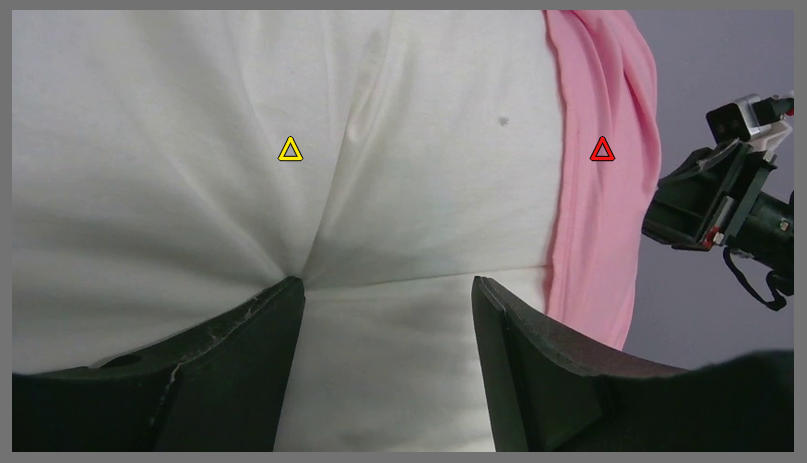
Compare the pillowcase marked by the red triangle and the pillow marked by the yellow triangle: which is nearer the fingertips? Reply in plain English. When the pillowcase marked by the red triangle and the pillow marked by the yellow triangle are compared by distance to the fingertips, the closer is the pillow.
